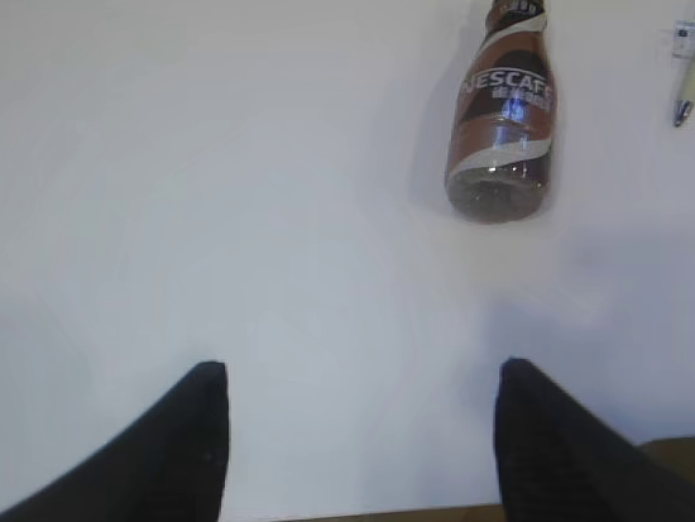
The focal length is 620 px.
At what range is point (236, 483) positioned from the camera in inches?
13.25

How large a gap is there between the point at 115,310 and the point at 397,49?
0.831 ft

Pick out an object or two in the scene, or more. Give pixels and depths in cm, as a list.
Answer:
- coffee bottle [503,103]: 33.9 cm

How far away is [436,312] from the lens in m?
0.359

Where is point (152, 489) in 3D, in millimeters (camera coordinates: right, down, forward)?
(-25, 29, 82)

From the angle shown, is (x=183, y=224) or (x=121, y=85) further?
(x=121, y=85)

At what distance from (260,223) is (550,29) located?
0.238 metres

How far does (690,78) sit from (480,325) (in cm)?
21.1

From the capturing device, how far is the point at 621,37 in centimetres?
41.7

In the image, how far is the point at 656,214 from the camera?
0.369 m

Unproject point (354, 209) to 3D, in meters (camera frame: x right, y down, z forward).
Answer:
(0.004, -0.032, 0.388)

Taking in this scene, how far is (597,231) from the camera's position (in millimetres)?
368

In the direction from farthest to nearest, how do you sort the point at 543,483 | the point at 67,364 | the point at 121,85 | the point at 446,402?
the point at 121,85
the point at 67,364
the point at 446,402
the point at 543,483

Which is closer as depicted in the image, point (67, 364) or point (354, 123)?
point (67, 364)

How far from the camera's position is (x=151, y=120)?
0.425 meters

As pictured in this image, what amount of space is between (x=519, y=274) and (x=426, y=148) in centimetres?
10.1

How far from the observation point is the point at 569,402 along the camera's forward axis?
0.100 meters

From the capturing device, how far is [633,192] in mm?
375
